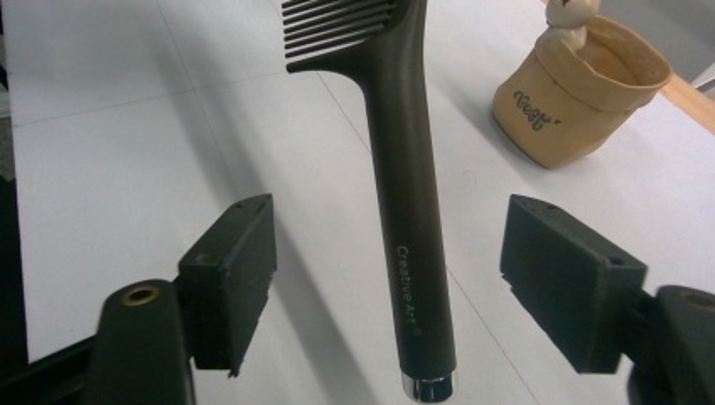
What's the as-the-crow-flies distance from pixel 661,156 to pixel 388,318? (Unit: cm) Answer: 27.4
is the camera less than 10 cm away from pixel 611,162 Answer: nope
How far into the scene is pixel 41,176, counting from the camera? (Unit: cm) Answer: 20.7
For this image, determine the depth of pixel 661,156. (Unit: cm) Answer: 29.8
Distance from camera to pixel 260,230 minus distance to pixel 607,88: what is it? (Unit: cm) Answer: -12.0
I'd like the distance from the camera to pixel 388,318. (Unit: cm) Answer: 19.2
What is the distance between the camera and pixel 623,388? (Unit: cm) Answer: 19.0
